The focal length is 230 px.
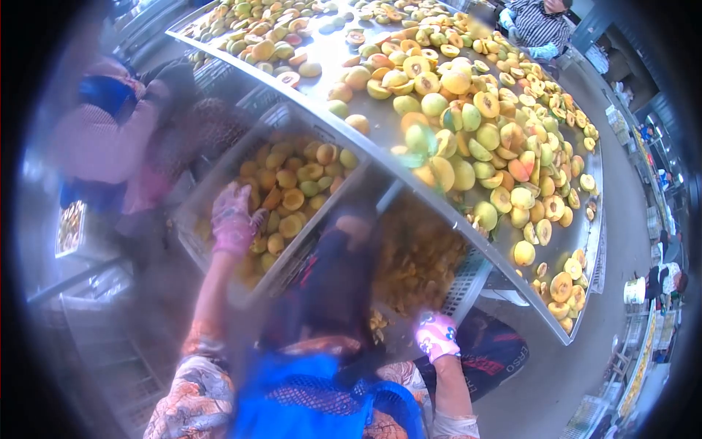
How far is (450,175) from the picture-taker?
0.379 m

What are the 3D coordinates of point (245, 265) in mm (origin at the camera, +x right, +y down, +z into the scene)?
(-302, 104, 527)

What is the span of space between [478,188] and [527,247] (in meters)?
0.176

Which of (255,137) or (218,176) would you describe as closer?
(218,176)

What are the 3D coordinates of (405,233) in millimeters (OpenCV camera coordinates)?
(138, 25, 694)

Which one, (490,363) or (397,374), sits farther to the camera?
(397,374)

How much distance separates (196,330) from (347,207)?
0.420 m

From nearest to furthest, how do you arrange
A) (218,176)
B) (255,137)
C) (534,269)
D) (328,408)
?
1. (328,408)
2. (534,269)
3. (218,176)
4. (255,137)

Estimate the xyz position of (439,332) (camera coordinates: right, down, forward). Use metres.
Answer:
(0.144, 0.196, 0.360)

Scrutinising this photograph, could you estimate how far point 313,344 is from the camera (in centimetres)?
34.5

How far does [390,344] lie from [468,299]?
1.161 ft

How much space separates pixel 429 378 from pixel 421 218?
1.669 ft

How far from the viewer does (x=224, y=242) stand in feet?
1.158

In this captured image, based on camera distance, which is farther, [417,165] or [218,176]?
[218,176]

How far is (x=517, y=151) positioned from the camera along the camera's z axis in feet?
1.312

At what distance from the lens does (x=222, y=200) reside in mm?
389

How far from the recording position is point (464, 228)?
1.162 feet

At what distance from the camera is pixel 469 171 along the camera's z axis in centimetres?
39.7

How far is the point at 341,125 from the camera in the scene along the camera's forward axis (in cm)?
39.3

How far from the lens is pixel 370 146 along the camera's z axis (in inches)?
15.09

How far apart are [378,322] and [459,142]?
23.76 inches

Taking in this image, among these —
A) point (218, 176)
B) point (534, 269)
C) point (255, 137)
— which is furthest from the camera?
point (255, 137)

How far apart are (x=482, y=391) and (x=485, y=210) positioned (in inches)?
14.29
